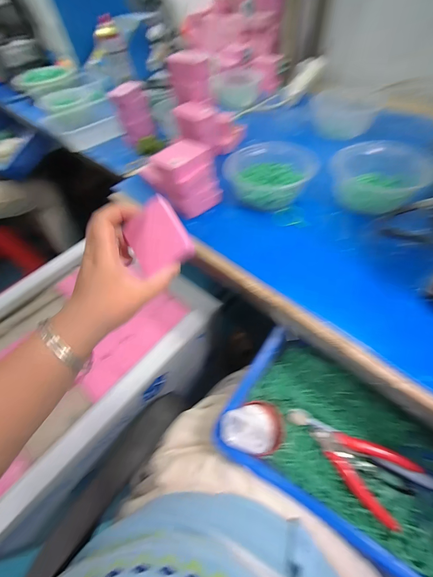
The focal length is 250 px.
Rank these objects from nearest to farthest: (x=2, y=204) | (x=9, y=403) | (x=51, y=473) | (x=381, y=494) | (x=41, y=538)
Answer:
1. (x=9, y=403)
2. (x=381, y=494)
3. (x=51, y=473)
4. (x=41, y=538)
5. (x=2, y=204)

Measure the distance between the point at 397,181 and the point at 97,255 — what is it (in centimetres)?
43.8

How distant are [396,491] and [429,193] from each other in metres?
0.39

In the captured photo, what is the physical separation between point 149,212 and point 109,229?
53 mm

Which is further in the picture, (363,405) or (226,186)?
(226,186)

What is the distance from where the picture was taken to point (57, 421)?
43.1 cm

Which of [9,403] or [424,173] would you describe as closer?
[9,403]

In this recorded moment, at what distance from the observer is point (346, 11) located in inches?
24.38

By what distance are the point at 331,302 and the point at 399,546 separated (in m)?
0.29

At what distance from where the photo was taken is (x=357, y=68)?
0.68m

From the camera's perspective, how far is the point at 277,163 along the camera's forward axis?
1.378ft

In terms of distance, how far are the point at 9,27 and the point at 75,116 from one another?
0.64 meters

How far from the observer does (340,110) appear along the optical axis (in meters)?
0.56

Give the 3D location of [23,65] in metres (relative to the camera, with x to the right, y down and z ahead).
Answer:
(-0.715, -0.825, 0.937)

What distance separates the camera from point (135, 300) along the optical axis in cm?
23.8

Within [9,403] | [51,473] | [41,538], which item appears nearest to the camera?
[9,403]

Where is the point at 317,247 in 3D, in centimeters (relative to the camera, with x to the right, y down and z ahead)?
(16.2, -6.5, 40.4)

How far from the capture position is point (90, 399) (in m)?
0.47

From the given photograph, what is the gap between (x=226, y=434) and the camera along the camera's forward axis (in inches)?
12.82

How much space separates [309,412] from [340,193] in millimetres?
353

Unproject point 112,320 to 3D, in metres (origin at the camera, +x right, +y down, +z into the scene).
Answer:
(-0.097, 0.030, 0.237)

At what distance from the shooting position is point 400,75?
25.26 inches

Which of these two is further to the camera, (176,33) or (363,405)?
(176,33)
